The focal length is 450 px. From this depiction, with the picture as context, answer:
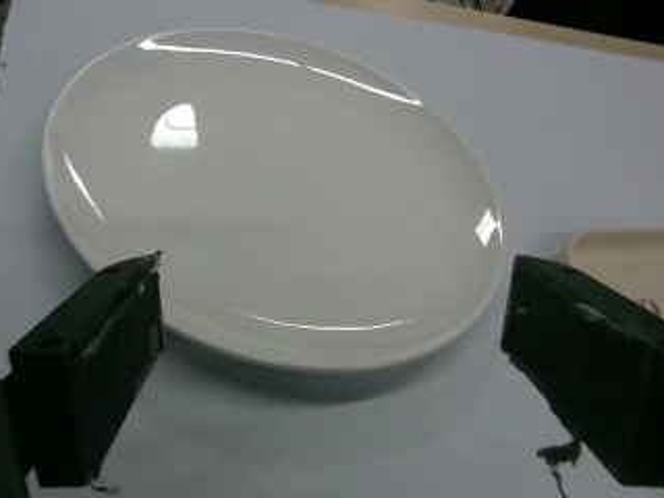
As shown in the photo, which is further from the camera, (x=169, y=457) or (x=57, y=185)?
(x=57, y=185)

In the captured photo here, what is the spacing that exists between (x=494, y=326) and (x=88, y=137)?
0.632 feet

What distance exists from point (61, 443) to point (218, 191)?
5.56 inches

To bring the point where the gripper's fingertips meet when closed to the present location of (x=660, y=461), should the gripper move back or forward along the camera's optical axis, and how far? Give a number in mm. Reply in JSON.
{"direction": "back", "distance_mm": 43}

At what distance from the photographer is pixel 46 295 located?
14.1 centimetres

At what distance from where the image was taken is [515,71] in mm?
385

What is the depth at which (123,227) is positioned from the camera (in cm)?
16.6

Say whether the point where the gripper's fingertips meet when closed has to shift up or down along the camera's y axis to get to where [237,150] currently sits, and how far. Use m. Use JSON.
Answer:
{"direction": "up", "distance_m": 0.055}

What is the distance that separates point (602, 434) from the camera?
0.075 meters

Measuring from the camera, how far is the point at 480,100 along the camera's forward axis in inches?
12.89

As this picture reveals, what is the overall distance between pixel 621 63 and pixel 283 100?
1.401ft

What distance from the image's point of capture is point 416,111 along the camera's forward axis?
25.0cm

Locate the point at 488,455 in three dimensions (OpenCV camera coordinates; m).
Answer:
(0.055, 0.072, 0.161)

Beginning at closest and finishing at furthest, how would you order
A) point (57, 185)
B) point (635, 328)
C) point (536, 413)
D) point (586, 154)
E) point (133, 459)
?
point (635, 328) < point (133, 459) < point (57, 185) < point (536, 413) < point (586, 154)

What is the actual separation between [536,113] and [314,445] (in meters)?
0.303

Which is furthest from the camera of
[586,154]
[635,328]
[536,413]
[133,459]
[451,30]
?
[451,30]

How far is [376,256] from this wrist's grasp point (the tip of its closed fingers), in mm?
86

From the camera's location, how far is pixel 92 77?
195 mm

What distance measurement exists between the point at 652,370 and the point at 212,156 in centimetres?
18.0

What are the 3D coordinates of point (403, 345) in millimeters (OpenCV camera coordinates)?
(25, 34, 162)

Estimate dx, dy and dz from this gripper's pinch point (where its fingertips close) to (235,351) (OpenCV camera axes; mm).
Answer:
(-31, 24, 22)

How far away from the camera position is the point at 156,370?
0.139 meters

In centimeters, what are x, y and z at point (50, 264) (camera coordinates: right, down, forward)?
(-9.7, 0.5, 14.8)

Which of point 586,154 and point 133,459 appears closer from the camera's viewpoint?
point 133,459

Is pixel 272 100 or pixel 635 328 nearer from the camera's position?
pixel 635 328

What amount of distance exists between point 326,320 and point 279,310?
1.8cm

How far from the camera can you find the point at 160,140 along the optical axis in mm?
201
